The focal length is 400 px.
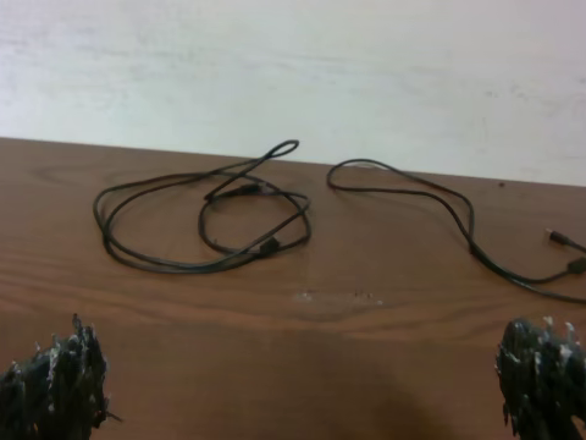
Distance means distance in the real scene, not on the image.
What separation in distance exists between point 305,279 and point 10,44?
51.2cm

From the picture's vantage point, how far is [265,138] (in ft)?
1.909

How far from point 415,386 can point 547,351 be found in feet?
0.716

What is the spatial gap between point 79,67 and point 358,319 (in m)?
0.499

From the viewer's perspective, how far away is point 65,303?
0.319 metres

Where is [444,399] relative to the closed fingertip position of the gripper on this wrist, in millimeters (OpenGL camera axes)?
(103, -87, -172)

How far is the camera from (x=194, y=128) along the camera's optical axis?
0.578 metres

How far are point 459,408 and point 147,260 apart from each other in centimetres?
28.3

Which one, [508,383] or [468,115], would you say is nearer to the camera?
[508,383]

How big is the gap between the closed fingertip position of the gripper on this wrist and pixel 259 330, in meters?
0.221

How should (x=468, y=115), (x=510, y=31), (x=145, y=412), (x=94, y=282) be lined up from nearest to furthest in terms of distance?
(x=145, y=412)
(x=94, y=282)
(x=510, y=31)
(x=468, y=115)

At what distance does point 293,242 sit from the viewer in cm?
40.7

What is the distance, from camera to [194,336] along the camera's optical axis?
0.299m

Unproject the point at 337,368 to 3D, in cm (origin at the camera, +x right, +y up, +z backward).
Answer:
(3.2, -10.6, -28.3)

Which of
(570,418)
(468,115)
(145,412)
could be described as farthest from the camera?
(468,115)

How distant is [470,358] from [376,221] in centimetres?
19.3

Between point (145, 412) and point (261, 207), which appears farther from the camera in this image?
point (261, 207)

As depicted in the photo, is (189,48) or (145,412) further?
(189,48)

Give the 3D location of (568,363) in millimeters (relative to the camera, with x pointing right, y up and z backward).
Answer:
(51, -26, -72)

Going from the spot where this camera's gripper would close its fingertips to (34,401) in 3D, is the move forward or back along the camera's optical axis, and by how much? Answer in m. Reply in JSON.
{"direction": "back", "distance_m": 0.026}

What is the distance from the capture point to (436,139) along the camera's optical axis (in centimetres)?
57.5

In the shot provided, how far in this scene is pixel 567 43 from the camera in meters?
0.510

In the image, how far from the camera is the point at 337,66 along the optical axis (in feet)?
1.735

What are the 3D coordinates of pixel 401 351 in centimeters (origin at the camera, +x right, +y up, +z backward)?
(8.2, -9.9, -29.9)

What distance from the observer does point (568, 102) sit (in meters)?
0.545

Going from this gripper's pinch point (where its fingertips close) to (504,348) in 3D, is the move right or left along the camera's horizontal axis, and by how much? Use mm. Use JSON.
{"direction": "right", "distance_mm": 51}

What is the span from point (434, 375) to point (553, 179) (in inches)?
18.39
